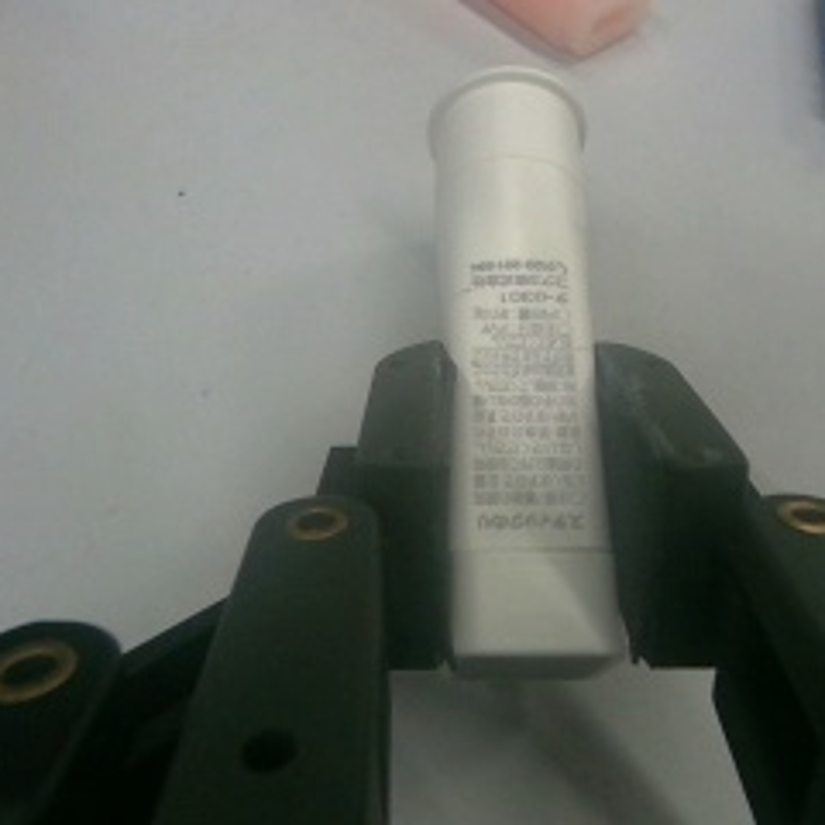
1. How wide is the white tube at <534, 610> where the fingers would close on it?
0.7 inches
